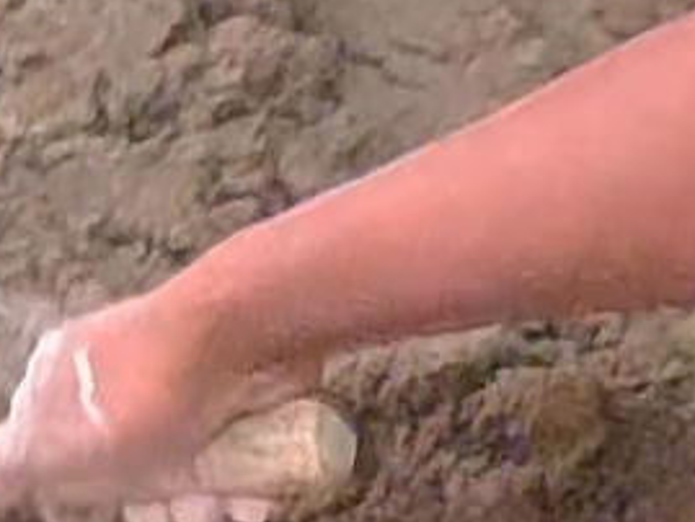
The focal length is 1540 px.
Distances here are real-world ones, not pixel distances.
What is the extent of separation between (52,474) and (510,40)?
1.011ft

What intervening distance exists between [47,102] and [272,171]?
0.101 meters

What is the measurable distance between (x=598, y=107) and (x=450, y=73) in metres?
0.286

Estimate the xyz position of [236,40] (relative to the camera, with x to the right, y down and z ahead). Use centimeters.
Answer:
(-4.8, -9.6, 66.9)

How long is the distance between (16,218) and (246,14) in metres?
0.135

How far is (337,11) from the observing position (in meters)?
0.689

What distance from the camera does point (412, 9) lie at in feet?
2.291

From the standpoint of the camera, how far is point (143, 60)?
2.182 ft

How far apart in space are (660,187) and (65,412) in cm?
20.4

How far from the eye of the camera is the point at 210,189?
649mm

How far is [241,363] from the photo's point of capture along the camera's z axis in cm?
47.1

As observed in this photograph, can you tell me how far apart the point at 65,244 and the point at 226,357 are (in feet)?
0.616

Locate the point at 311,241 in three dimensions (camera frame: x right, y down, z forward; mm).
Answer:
(-11, -6, 450)

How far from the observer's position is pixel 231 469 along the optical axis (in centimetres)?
50.0

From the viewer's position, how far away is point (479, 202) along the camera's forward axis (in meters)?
0.420

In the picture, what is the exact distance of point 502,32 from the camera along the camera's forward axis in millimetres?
693

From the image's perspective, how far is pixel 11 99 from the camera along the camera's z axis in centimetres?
65.9

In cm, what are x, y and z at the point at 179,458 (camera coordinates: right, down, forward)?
(-5.5, 6.5, 50.0)
